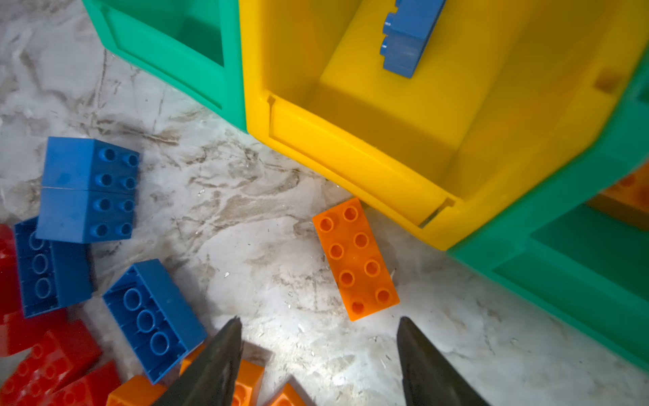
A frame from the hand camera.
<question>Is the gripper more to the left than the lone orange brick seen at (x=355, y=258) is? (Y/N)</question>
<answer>Y</answer>
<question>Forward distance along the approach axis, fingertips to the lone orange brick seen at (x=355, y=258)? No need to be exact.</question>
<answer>0.05 meters</answer>
